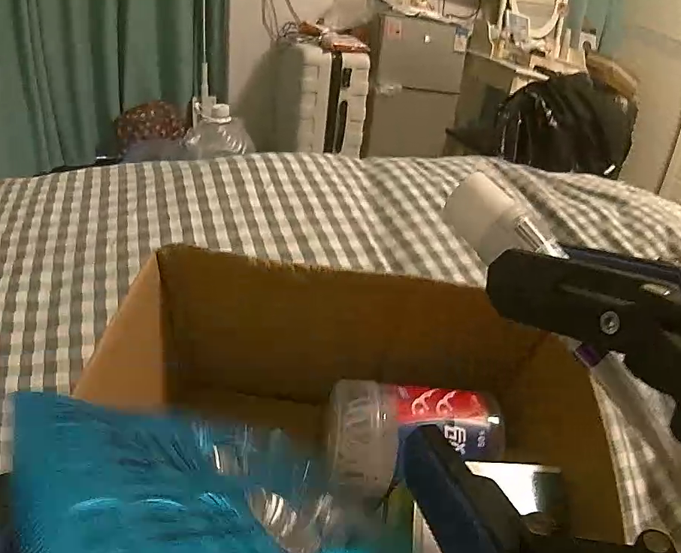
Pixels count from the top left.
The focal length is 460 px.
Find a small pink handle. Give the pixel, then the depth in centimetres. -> Small pink handle not visible
Is the spot at column 246, row 31 at less than 80 cm from the camera? Answer yes or no. -> No
The spot at column 500, row 399 and the spot at column 583, row 457: distance, in centimetres? -> 9.0
Is a cardboard box in the frame? Answer yes or no. -> Yes
